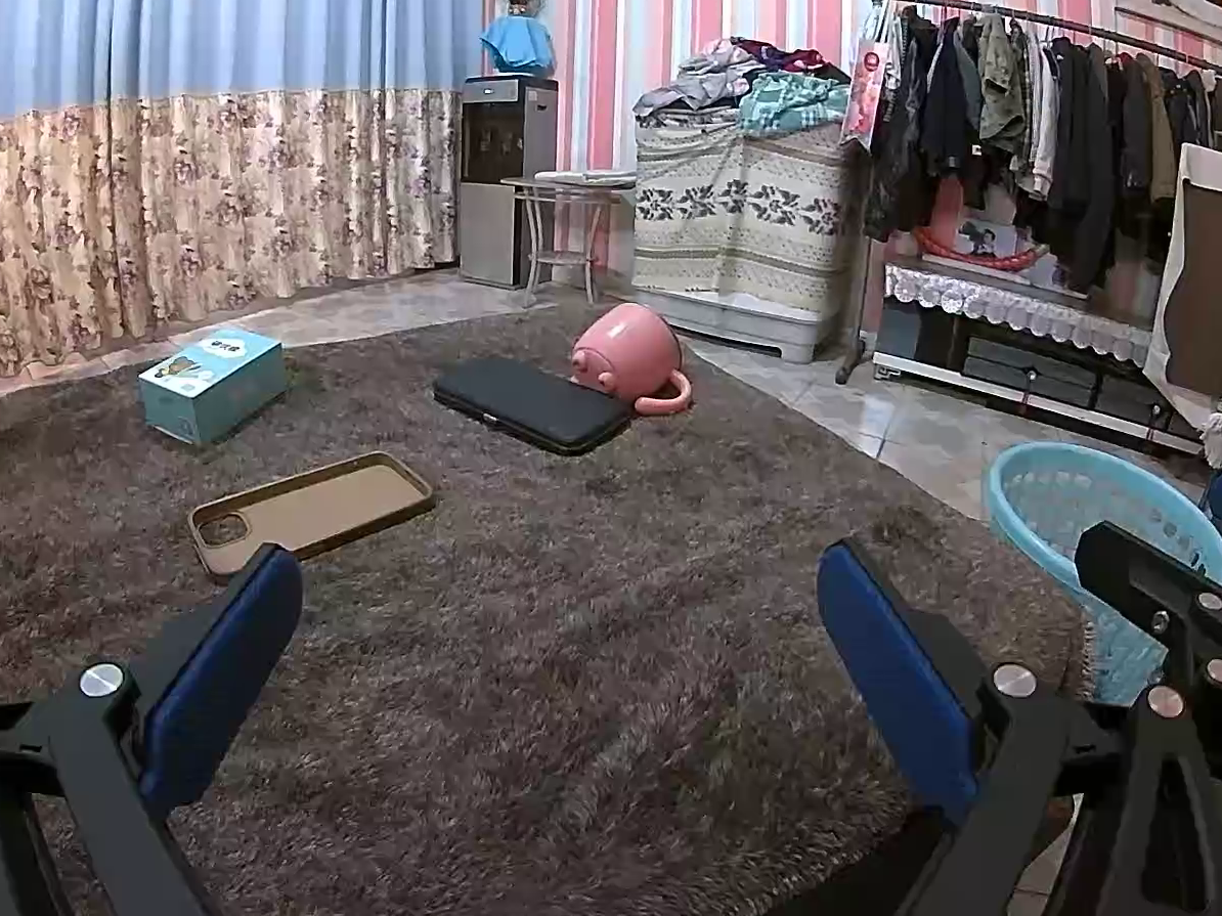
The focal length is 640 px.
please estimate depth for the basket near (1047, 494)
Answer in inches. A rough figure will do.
Approximately 18 inches
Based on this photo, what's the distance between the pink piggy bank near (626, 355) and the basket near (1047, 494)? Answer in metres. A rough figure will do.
Approximately 0.42 metres
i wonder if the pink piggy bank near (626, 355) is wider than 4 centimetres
Yes
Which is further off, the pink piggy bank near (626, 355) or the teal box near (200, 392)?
The pink piggy bank
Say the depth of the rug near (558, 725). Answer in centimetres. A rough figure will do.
Approximately 23 centimetres
